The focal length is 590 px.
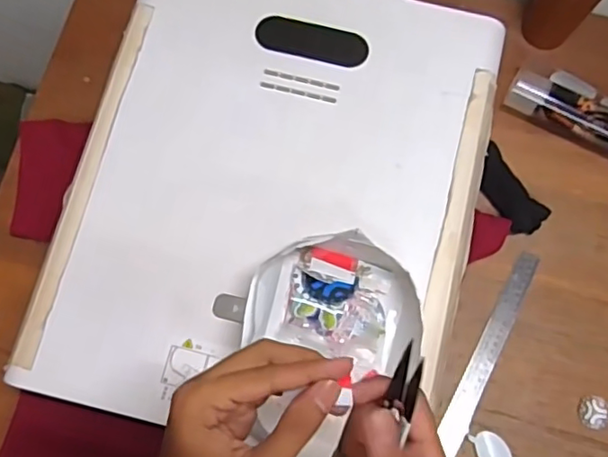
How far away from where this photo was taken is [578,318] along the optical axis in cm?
73.9

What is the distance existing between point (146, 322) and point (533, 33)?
66.8cm

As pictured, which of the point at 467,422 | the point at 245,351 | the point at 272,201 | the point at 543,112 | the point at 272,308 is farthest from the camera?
the point at 543,112

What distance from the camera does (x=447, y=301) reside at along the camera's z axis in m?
0.578

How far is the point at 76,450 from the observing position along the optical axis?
598mm

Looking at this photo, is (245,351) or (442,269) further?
(442,269)

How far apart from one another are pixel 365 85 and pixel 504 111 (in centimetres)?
29.2

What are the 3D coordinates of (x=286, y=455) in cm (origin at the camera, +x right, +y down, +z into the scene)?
(-1.0, 12.5, 31.5)

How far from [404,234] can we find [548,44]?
1.428 feet

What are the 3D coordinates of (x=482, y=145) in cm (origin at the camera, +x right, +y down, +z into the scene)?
(18.8, -8.6, 63.8)

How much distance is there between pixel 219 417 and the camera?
321mm

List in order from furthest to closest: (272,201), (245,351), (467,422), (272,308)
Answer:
(467,422), (272,201), (272,308), (245,351)

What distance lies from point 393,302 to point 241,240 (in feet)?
0.527

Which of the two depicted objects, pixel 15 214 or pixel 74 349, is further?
pixel 15 214

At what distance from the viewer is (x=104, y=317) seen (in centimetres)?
55.8

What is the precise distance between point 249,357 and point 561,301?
0.542 meters

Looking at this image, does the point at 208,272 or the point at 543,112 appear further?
the point at 543,112

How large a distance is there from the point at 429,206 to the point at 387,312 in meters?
0.119

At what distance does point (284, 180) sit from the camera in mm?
608

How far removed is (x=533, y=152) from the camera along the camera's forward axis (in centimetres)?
83.0

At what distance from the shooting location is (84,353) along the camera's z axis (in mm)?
546

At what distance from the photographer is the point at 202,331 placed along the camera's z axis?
55.4 centimetres

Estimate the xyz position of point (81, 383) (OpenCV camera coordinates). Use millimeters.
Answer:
(-210, 147, 537)
